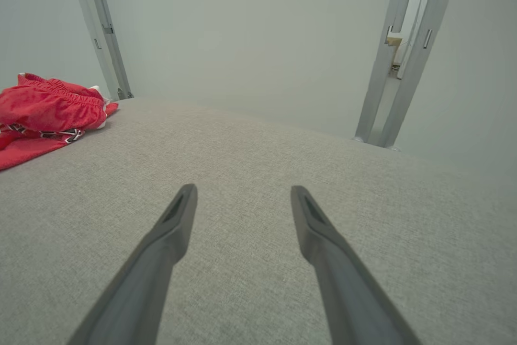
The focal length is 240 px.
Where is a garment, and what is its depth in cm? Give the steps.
Position in the image: (44, 111)
Endpoints: (14, 87), (41, 154)
Span in the image = √((41 - 14)² + (154 - 87)²) = 72 px
Real span ≈ 10.3 cm
Distance from the camera = focal length · real span / span in the image = 240 · 10.3 / 72 = 34.3 cm
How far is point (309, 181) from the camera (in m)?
0.262
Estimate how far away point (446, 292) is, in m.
0.159
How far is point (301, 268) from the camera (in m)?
0.180
